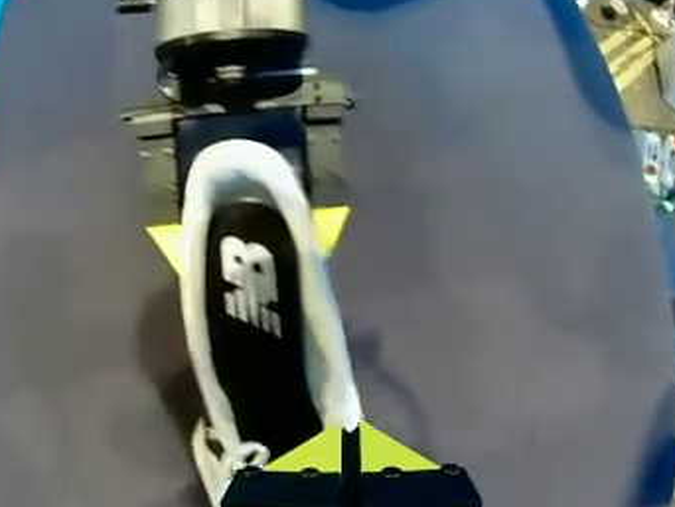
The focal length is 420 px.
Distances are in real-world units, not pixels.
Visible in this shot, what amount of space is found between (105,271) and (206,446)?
0.456ft

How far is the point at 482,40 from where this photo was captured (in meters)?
0.338

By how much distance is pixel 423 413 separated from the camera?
0.919 ft

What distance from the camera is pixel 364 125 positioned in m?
0.306

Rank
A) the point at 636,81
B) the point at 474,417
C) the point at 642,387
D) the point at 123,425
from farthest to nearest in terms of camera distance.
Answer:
1. the point at 636,81
2. the point at 642,387
3. the point at 474,417
4. the point at 123,425

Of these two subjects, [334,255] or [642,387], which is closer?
[334,255]

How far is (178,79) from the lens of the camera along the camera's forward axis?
0.203m

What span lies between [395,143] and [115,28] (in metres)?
0.266

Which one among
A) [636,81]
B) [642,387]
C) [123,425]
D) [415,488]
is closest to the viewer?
[415,488]

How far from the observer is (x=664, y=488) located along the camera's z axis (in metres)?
0.300

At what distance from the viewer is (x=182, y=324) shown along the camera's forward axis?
10.49 inches

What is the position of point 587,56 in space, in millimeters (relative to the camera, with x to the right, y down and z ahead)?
(269, -218, 359)

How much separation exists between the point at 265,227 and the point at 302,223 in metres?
0.056

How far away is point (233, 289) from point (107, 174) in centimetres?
14.1

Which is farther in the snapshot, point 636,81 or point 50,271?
point 636,81

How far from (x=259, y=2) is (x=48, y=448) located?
0.323 metres

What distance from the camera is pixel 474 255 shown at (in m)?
0.303

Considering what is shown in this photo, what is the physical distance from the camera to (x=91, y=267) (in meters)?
0.262

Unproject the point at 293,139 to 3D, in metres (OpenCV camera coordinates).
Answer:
(-0.026, -0.066, 0.233)

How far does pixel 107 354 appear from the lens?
0.255 meters

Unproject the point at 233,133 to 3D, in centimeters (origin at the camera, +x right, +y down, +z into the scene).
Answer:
(-5.9, -6.8, 22.5)

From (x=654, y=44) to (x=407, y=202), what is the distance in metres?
2.175
